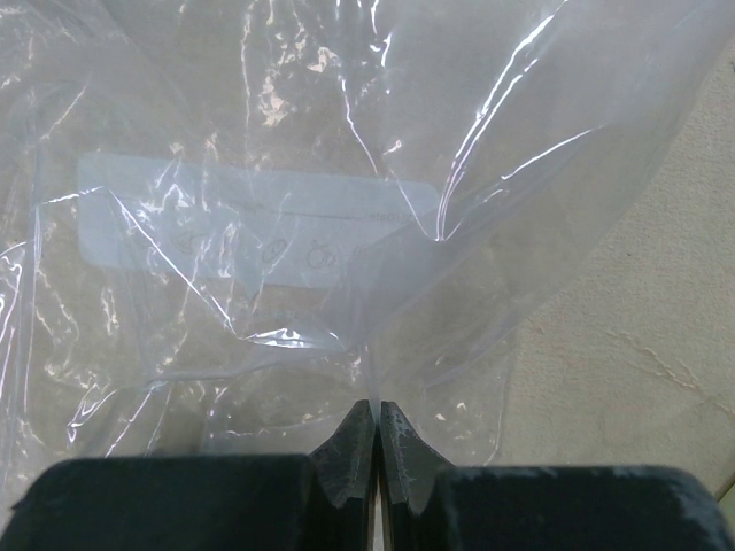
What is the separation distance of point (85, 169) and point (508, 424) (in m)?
0.172

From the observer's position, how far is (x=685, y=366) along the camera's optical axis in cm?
17.2

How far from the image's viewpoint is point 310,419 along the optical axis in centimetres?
18.3

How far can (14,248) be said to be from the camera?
17.8cm

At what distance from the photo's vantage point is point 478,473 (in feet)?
0.107

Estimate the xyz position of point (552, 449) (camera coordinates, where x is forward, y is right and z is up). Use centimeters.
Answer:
(17.9, 6.8, -6.4)

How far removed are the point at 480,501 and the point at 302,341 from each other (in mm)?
148

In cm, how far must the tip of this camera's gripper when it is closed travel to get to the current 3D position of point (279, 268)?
5.8

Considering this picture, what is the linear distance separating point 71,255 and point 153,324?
0.120 ft

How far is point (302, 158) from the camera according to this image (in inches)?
6.55

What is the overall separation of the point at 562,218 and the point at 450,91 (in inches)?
2.21

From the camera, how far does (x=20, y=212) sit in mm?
175

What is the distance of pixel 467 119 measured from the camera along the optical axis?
6.35 inches

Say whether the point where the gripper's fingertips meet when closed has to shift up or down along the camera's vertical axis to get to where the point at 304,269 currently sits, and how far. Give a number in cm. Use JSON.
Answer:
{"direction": "up", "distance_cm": 4.0}

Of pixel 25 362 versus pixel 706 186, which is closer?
pixel 706 186

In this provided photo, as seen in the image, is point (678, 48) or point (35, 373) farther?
point (35, 373)

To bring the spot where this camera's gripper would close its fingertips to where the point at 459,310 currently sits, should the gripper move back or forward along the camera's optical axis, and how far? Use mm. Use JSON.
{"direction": "forward", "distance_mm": 26}

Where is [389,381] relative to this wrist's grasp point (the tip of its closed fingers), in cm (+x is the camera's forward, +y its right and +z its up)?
(3.1, 0.5, 0.0)

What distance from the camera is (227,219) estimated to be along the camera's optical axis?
0.170m

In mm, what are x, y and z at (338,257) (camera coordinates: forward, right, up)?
(169, -10, 6)

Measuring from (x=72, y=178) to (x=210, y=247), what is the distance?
0.052m

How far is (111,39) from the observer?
16.4 cm

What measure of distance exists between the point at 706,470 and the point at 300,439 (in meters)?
0.151

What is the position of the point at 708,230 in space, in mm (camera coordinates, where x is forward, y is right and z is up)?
(165, 116, 15)

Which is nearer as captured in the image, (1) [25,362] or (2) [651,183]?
(2) [651,183]
